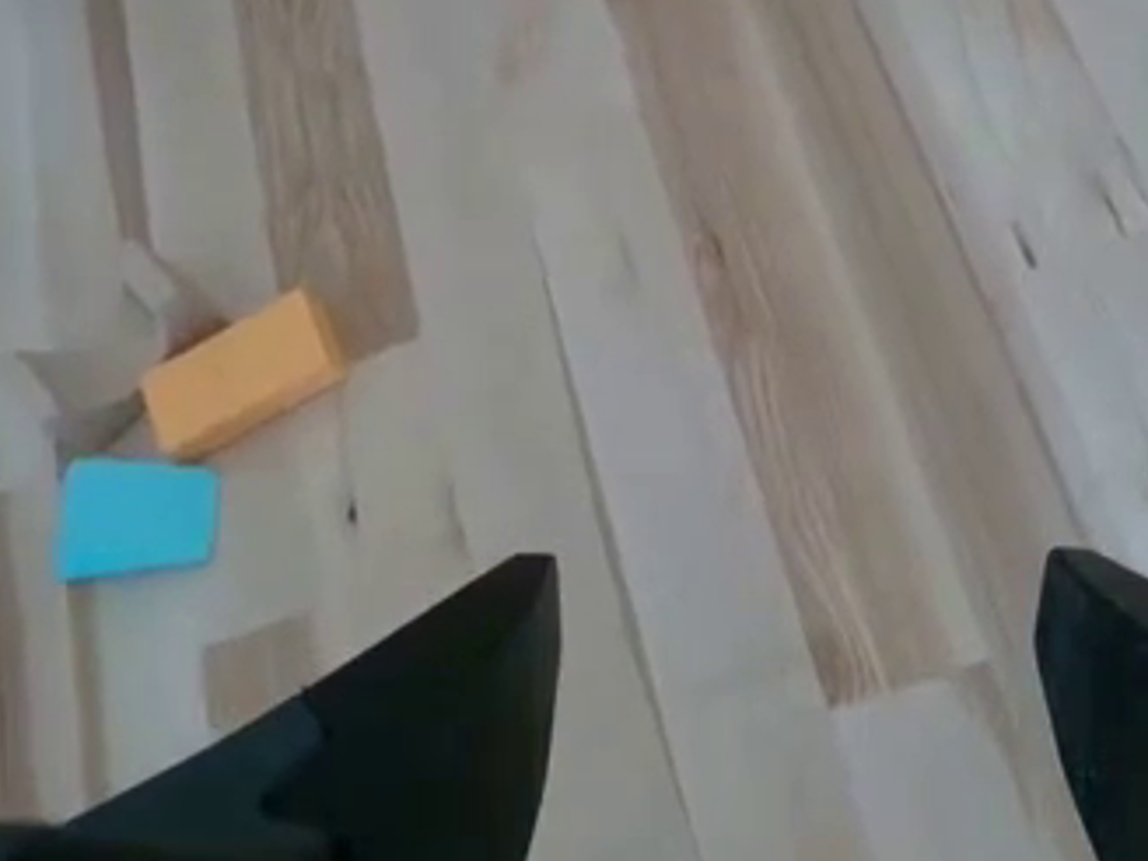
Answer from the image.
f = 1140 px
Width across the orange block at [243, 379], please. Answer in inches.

I'd say 1.3 in.

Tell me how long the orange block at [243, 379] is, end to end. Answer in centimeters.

Around 6.4 cm, longest side.

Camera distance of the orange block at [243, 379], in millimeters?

352 mm or so.

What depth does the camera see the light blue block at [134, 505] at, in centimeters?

Somewhere near 34.4 cm.

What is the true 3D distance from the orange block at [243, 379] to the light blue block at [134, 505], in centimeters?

Estimated: 5.0 cm.

